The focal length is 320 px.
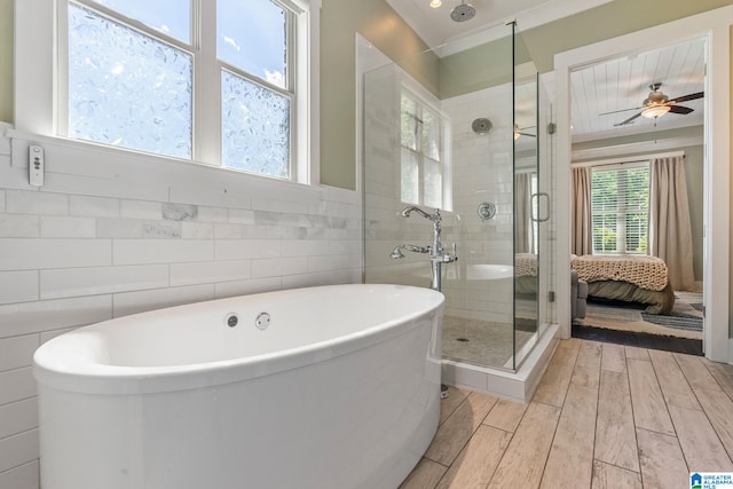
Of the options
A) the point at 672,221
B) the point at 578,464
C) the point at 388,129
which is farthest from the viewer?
the point at 672,221

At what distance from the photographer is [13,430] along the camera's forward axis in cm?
102

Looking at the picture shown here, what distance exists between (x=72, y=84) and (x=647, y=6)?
381cm

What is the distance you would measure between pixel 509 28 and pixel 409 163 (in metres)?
1.12

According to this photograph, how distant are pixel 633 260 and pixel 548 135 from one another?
2416 mm

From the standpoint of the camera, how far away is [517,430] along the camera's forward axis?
4.71 feet

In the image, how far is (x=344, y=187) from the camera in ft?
7.65

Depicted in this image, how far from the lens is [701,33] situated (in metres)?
2.38

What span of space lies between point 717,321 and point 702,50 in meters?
2.85

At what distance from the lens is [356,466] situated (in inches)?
36.1

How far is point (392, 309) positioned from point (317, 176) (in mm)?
970

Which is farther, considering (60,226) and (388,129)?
(388,129)

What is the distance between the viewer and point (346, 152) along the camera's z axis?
2361mm

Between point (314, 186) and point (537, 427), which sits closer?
point (537, 427)

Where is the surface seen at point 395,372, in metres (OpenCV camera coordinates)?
(0.09, 0.41, 1.05)

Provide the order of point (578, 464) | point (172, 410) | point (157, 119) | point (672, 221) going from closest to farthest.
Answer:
point (172, 410) → point (578, 464) → point (157, 119) → point (672, 221)

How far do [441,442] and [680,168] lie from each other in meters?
6.72

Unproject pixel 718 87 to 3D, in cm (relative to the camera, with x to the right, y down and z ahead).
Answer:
(247, -110, 228)

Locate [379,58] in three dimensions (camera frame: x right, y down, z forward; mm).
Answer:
(108, -1522, 2666)

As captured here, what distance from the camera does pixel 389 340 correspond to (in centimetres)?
100

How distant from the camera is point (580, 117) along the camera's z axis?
5070mm

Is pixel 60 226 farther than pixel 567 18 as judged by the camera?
No

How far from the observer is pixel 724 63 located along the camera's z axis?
2.27m
